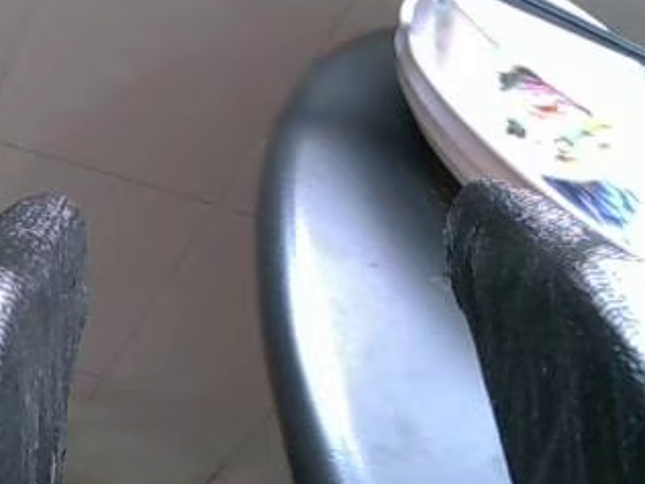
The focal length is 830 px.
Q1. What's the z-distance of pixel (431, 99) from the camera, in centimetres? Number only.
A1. 34.5

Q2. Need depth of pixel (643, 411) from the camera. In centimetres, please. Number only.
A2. 6.7

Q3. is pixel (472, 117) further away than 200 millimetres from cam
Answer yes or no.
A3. yes

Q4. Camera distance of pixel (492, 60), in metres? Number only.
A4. 0.352

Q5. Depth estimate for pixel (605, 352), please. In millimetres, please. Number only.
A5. 71

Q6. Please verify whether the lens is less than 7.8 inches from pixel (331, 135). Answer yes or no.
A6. no

